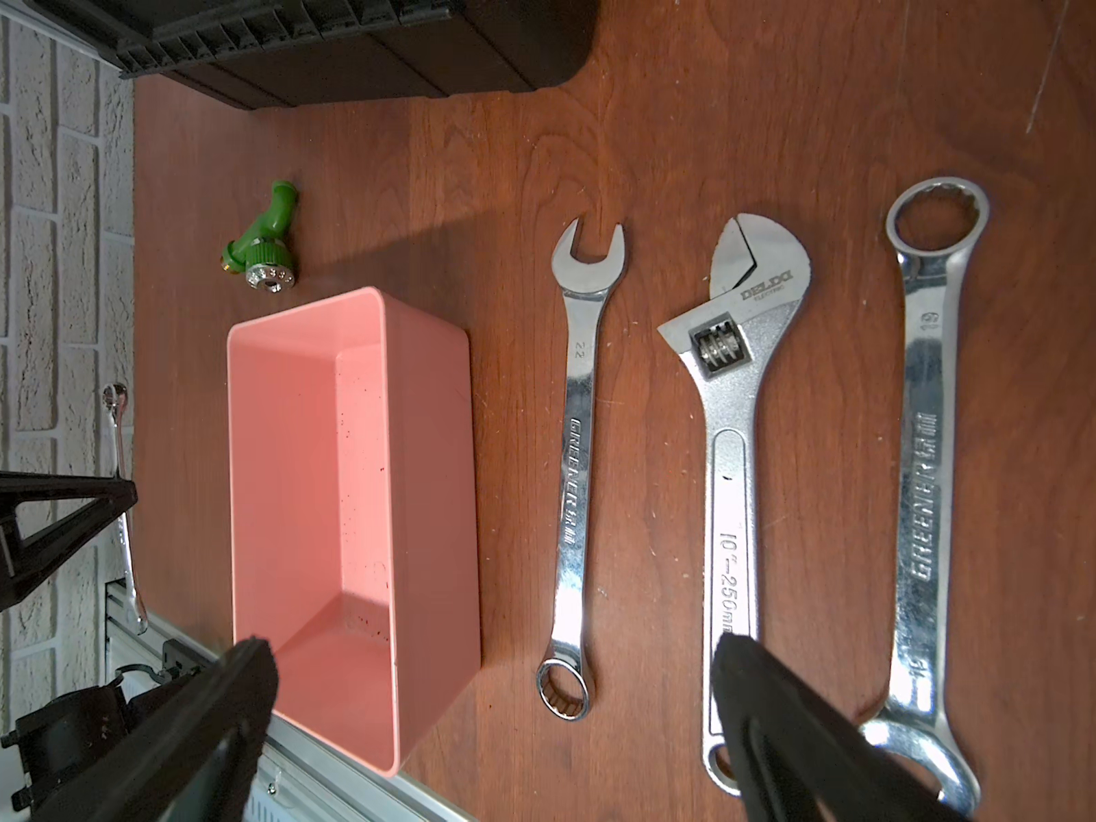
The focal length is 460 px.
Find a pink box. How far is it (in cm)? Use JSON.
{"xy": [347, 372], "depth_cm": 36.7}
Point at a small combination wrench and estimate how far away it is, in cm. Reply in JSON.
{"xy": [114, 435], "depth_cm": 57.1}
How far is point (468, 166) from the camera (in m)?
0.303
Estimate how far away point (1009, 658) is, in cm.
16.5
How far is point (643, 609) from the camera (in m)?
0.239
